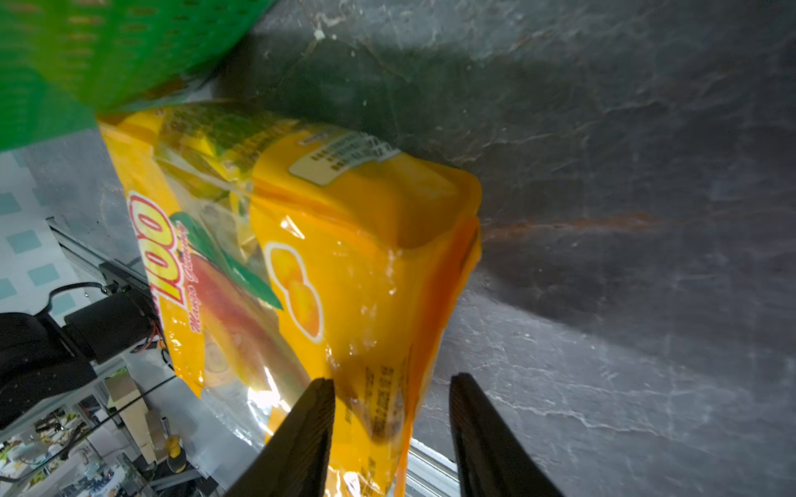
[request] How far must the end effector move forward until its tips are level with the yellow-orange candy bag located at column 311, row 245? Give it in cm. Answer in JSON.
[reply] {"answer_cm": 0.6}
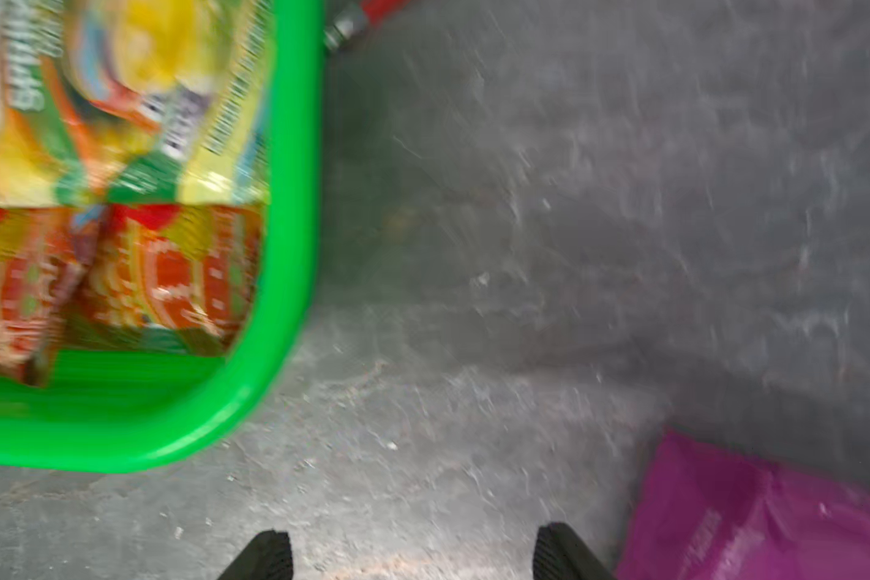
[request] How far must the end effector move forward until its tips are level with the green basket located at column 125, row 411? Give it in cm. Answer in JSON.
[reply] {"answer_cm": 5.6}
